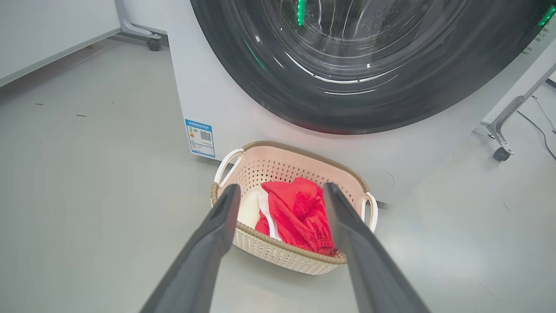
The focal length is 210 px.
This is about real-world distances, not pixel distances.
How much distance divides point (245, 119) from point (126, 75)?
1.718ft

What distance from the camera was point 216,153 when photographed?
1.627 ft

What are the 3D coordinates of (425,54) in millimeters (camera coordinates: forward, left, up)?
(271, -193, 125)

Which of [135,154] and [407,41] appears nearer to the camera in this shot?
[407,41]

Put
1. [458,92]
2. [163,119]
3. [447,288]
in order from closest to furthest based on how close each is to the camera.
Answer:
[458,92] < [447,288] < [163,119]

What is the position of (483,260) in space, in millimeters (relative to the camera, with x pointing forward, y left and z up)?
(427, -438, -235)

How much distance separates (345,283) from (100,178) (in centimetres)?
53.3

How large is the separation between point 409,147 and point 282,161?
0.797 ft

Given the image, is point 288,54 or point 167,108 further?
point 167,108

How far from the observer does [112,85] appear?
619 millimetres

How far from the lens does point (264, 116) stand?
402mm

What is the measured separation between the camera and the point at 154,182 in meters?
0.45

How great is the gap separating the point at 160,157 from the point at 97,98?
11.12 inches

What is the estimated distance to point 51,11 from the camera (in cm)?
56.7

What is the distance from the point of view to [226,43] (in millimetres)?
286

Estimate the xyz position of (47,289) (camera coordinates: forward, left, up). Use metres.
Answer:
(0.284, 0.338, -0.205)

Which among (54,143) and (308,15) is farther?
(54,143)

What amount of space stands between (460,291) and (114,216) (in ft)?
2.17

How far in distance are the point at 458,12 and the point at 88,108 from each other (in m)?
0.77

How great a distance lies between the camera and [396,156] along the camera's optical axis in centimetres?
41.2

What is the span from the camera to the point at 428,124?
354 millimetres

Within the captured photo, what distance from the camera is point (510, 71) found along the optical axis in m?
0.27

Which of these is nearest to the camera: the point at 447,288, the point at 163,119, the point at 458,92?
the point at 458,92
